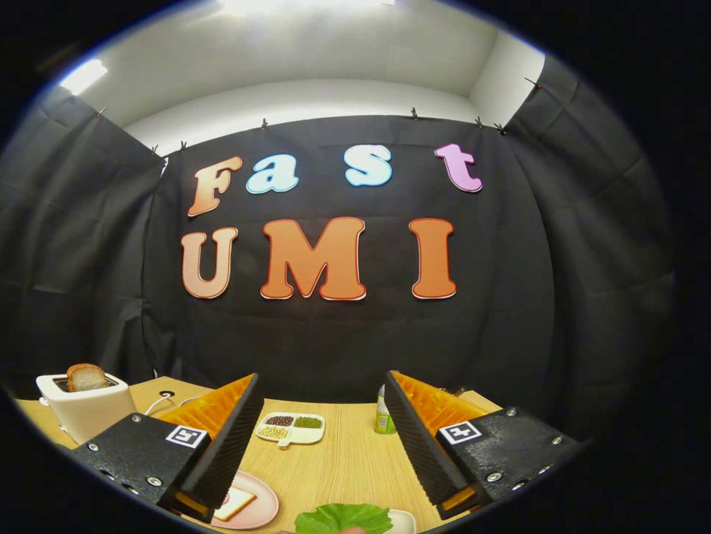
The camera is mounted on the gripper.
Checking the point at (238, 218) against the point at (289, 351), the one with less depth is the point at (289, 351).
The Euclidean distance from the point at (421, 285) to the point at (450, 334) measures 22 centimetres.
Of the pair the point at (421, 285) and the point at (483, 122), the one farther out is the point at (483, 122).
